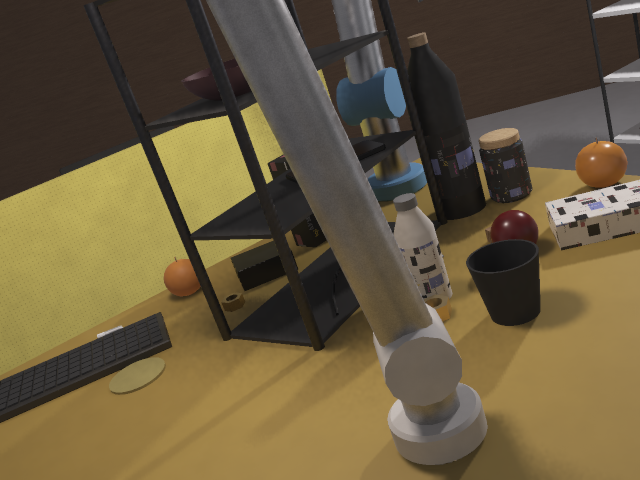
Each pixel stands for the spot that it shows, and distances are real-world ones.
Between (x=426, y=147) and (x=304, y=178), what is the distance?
60.7cm

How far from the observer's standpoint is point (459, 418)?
667 mm

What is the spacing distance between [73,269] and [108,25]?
3.736 metres

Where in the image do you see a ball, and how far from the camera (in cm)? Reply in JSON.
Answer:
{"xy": [514, 227], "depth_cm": 97.4}

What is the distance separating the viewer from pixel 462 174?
1.176 m

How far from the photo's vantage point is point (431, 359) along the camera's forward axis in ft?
2.074

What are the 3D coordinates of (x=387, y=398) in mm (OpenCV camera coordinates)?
(76, 179, 793)

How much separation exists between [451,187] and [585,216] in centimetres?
26.6

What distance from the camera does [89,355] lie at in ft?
3.683

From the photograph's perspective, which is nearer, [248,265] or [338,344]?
[338,344]

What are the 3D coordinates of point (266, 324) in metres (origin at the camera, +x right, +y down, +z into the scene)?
(-0.080, 0.126, 1.049)

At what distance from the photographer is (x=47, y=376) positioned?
109.7 centimetres

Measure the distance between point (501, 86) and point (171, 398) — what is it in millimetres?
3967

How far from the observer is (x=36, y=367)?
3.752 ft

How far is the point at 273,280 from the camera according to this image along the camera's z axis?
1212 millimetres

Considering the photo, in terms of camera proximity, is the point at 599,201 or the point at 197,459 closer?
the point at 197,459

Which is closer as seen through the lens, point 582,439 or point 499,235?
point 582,439

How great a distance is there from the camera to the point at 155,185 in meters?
1.627
